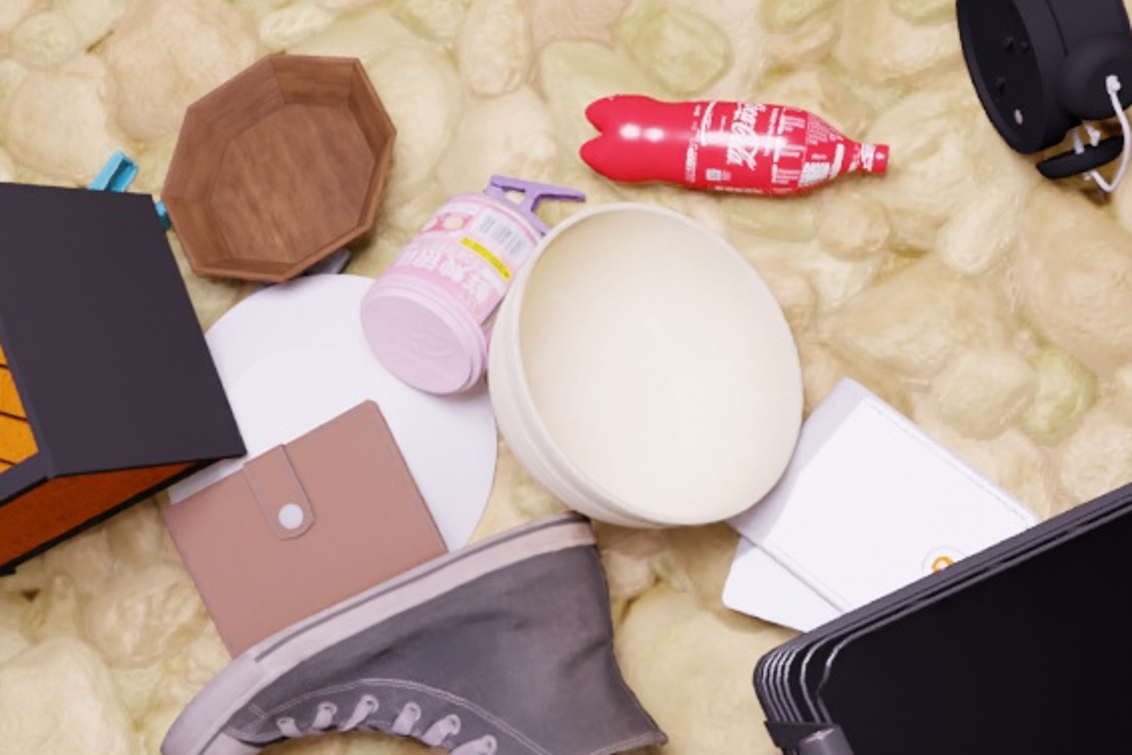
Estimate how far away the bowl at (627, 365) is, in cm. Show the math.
Edge pixels: (645, 203), (645, 528)
Physical size ≈ 14.9 cm
Apparent size = 528 − 203 = 325 px
Focal length ≈ 1840 px
Depth = focal length × physical size / apparent size = 1840 × 14.9 / 325 = 84.4 cm
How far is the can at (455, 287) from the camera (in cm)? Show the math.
Edge pixels: (504, 178), (412, 388)
Physical size ≈ 10.9 cm
Apparent size = √((504 − 412)² + (388 − 178)²) = 229 px
Depth = focal length × physical size / apparent size = 1840 × 10.9 / 229 = 87.6 cm
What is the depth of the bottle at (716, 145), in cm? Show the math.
Edge pixels: (584, 143), (889, 165)
Physical size ≈ 14.4 cm
Apparent size = √((889 − 584)² + (165 − 143)²) = 306 px
Depth = focal length × physical size / apparent size = 1840 × 14.4 / 306 = 86.6 cm
